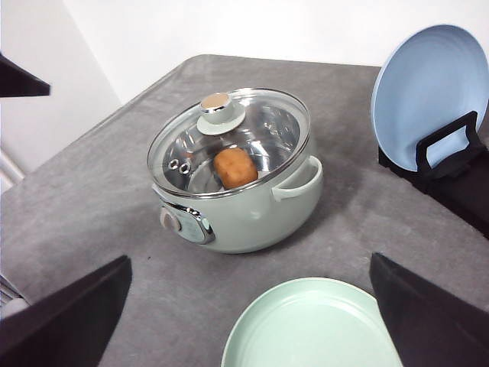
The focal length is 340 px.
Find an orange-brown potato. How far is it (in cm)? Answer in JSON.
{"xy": [234, 167], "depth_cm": 50.3}
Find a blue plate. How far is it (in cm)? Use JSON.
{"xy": [433, 80], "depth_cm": 50.1}
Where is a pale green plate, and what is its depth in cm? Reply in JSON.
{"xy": [309, 321], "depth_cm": 40.7}
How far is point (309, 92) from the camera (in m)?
0.78
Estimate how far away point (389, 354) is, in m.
0.36
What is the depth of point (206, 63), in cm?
104.1
